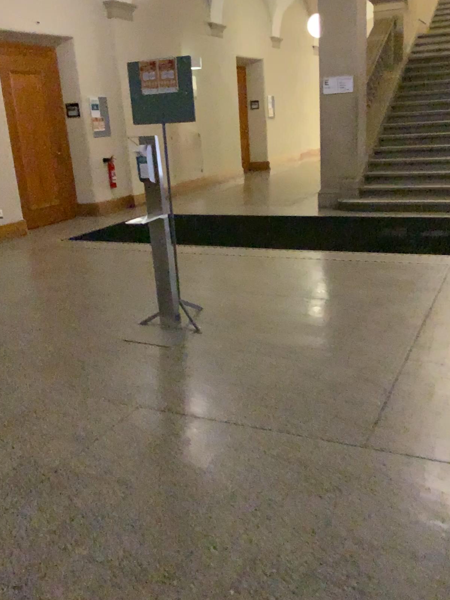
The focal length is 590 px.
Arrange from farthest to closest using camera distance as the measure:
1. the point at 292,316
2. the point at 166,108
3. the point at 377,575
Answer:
the point at 292,316
the point at 166,108
the point at 377,575

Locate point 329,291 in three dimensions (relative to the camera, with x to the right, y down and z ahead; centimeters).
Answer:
(84, -7, 477)

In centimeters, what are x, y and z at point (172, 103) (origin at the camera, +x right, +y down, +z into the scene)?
(-35, -129, 388)

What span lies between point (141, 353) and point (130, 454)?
1.19 meters

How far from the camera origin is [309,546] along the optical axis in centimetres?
205

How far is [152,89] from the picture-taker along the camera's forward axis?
386 centimetres

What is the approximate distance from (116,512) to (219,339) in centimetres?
178

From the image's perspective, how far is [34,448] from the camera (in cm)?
281

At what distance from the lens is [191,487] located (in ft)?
7.96

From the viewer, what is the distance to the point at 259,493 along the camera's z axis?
2.36 meters

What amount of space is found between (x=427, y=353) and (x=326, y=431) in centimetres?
109

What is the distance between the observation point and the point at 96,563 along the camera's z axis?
2.06 m

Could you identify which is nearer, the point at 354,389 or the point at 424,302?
the point at 354,389

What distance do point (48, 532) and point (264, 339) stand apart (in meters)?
2.00

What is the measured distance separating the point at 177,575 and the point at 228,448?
2.53ft

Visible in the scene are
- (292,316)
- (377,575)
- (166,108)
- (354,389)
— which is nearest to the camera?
(377,575)

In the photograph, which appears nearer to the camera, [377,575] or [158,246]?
[377,575]

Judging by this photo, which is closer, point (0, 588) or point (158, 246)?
point (0, 588)

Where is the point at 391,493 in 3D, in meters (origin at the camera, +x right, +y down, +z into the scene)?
(0.64, 0.74, 2.29)

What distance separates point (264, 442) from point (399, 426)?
633mm

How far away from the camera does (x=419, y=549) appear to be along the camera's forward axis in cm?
200

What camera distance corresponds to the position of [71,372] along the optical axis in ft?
11.8

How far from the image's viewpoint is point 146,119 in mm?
3953
